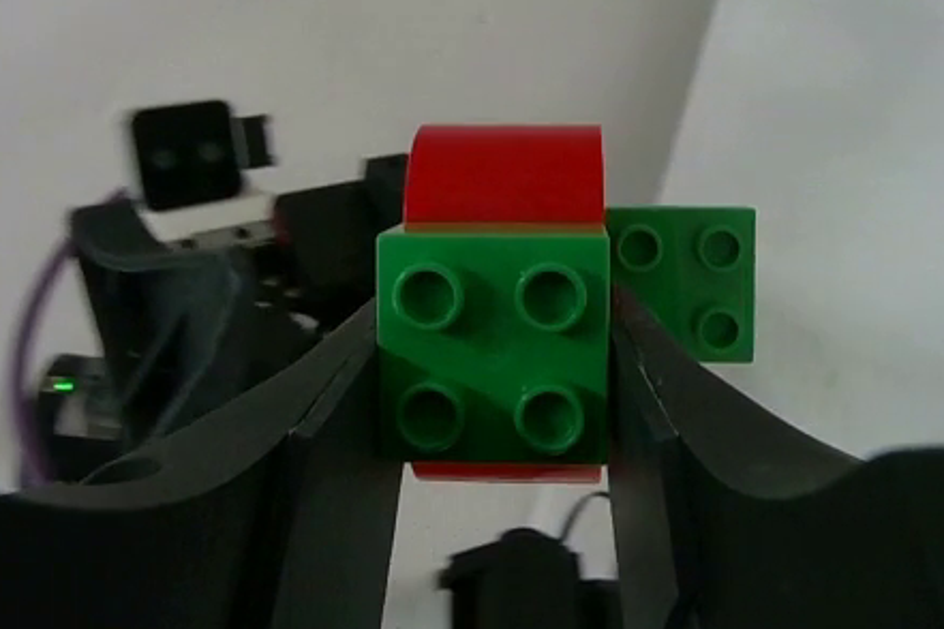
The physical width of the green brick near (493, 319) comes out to 3.1 cm.
